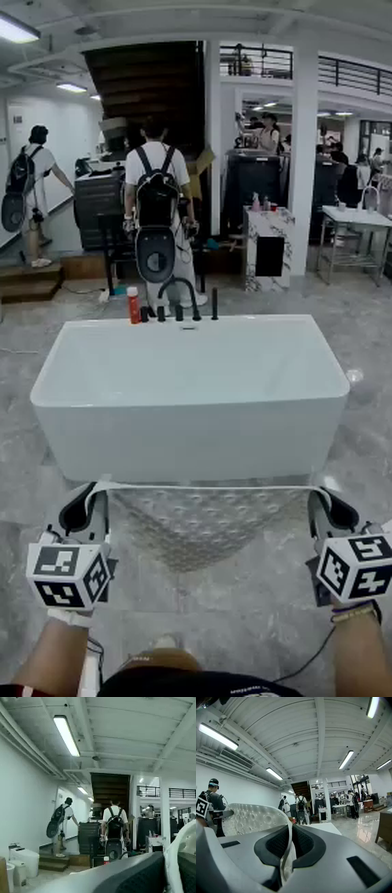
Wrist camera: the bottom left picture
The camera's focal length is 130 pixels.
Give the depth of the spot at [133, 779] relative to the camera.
396.5cm
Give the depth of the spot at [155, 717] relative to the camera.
173.0cm
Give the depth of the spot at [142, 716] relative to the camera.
179.5cm
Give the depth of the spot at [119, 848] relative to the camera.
222.7cm
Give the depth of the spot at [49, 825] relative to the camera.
363.4cm
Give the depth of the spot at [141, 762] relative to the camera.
336.9cm
